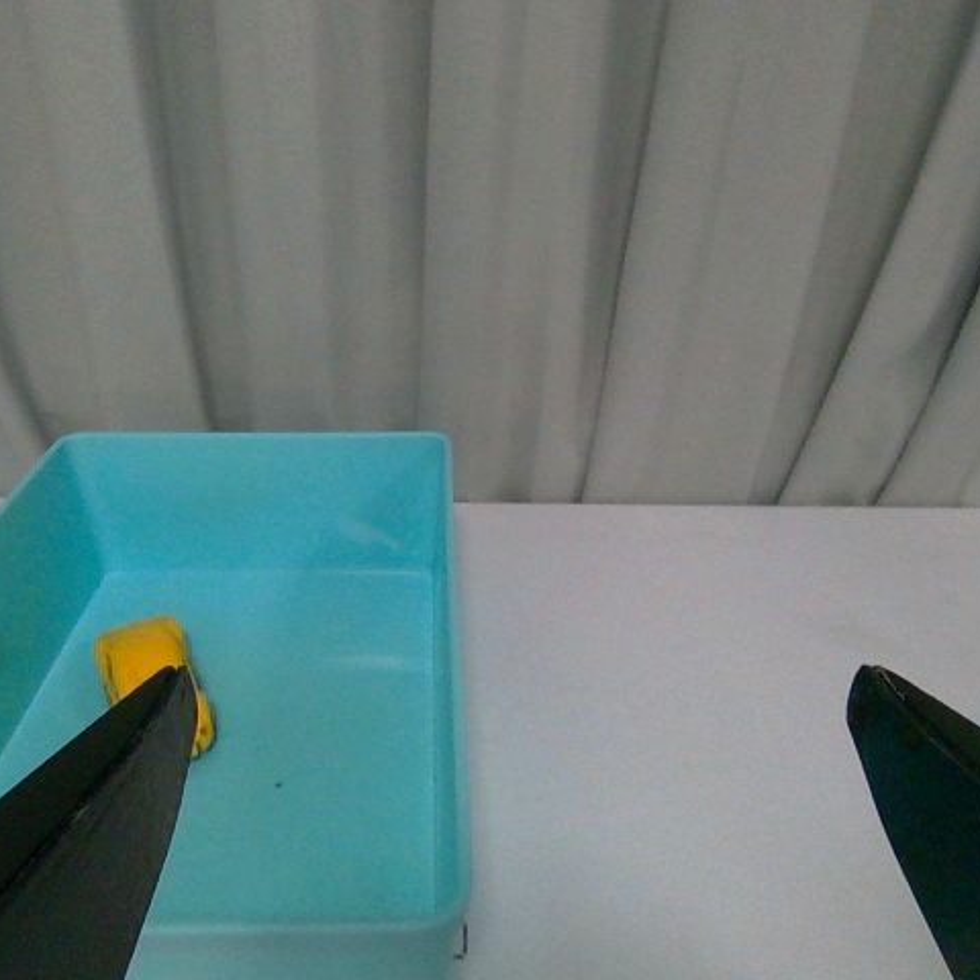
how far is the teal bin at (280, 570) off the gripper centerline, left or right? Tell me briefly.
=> 108mm to the left, roughly.
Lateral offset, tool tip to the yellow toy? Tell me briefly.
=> 156mm to the left or so.
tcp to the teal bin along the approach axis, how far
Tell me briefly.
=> About 355mm.
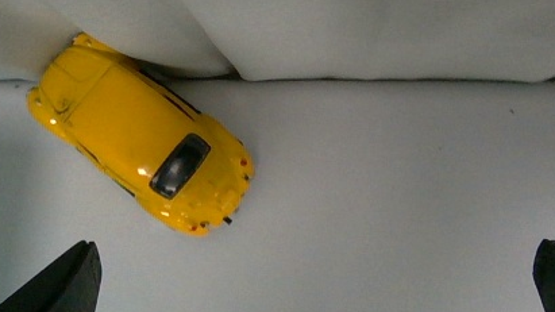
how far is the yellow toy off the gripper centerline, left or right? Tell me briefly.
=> 44mm to the left, roughly.
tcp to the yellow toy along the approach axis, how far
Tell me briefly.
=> About 98mm.
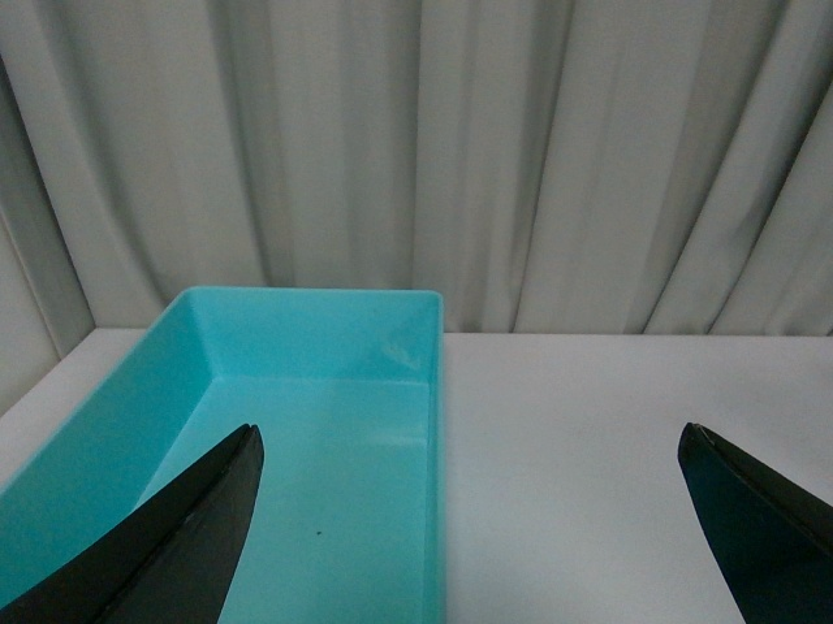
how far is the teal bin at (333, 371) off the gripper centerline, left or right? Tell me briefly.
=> 91mm to the left, roughly.
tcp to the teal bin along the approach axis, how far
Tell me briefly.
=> About 351mm.
